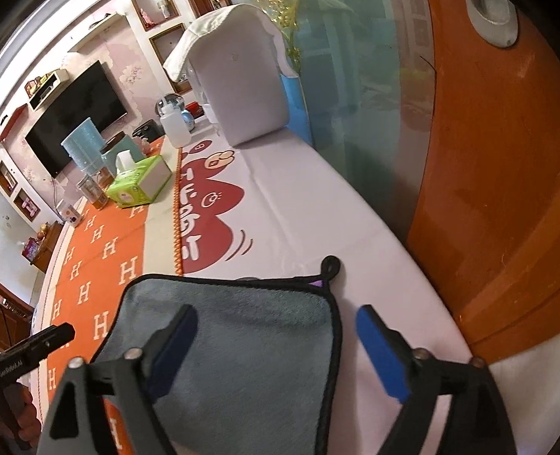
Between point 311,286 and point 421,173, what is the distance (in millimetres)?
171

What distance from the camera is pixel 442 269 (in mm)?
189

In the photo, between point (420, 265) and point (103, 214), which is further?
point (103, 214)

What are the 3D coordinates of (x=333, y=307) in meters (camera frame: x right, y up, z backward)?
(0.046, -0.069, -0.183)

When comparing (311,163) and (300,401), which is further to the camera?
(311,163)

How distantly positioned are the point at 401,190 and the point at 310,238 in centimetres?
14.5

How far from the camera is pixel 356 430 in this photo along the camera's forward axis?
0.399 ft

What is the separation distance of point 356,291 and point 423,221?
108 mm

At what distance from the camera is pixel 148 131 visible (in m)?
1.458

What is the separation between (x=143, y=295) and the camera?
251mm

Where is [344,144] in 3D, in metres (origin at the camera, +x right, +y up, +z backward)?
(0.135, 0.176, -0.439)

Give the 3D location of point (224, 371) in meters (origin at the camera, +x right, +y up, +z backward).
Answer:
(-0.051, -0.131, -0.172)

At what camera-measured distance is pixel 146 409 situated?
4.0 cm

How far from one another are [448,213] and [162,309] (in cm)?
32.3

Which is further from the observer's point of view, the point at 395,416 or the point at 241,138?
the point at 241,138

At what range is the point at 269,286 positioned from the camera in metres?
0.220

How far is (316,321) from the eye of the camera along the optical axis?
18.4cm

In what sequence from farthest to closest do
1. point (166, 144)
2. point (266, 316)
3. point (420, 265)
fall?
point (166, 144) → point (420, 265) → point (266, 316)

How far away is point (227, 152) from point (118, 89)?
5.955 feet

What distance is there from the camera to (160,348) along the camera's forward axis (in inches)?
2.69

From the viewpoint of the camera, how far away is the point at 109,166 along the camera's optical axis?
0.466 meters

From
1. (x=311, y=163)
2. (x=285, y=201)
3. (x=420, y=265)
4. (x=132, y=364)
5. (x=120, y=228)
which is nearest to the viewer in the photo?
(x=132, y=364)

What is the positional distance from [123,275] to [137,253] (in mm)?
46
